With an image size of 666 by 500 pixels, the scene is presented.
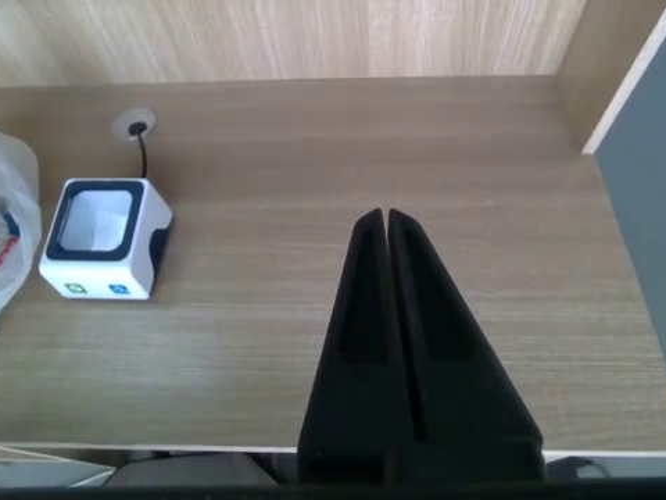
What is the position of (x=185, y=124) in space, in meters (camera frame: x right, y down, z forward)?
(-0.187, -0.160, 0.579)

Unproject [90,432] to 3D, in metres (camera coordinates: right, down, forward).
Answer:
(-0.205, 0.155, 0.388)

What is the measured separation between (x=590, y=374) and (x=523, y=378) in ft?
0.20

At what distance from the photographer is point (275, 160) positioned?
540mm

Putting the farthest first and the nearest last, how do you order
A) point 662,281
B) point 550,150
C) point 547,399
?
point 662,281 > point 550,150 > point 547,399

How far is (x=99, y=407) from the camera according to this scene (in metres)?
0.40

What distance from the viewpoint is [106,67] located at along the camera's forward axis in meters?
0.61

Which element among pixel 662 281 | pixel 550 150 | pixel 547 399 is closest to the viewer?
pixel 547 399

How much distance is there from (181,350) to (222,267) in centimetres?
9.2

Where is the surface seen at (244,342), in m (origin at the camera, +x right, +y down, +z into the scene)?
(-0.081, 0.086, 0.423)

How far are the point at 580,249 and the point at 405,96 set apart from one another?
285mm

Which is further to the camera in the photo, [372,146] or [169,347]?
[372,146]

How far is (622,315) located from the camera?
41.8cm

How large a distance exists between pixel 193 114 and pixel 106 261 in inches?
9.61

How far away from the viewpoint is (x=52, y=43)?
0.58m

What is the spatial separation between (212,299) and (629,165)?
56.76 inches

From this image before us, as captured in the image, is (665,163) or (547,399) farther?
(665,163)

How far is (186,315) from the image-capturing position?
441 millimetres

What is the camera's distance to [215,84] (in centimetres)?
61.6

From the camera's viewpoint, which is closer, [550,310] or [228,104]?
[550,310]

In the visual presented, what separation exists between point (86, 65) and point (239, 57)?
0.685ft

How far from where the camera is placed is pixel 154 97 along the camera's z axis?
23.93 inches

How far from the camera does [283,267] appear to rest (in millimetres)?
463
